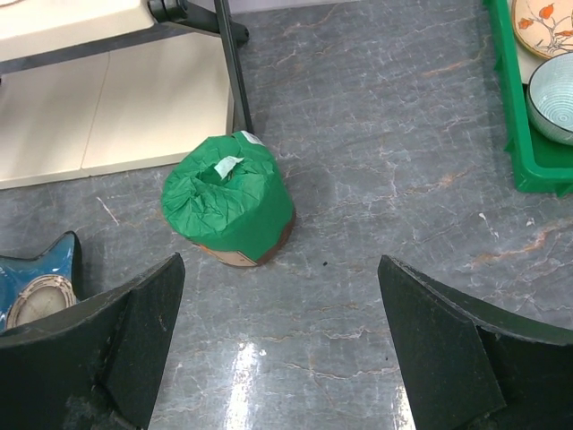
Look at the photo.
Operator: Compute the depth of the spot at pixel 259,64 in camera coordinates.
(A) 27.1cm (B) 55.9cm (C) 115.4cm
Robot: B
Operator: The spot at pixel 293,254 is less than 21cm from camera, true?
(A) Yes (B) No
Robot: B
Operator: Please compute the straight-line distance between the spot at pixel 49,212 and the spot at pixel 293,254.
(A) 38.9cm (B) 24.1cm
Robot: A
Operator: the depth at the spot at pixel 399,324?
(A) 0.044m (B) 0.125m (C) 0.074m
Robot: B
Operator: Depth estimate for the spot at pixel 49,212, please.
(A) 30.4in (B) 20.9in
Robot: B
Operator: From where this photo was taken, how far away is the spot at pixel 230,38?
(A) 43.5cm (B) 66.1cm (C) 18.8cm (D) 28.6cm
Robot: A
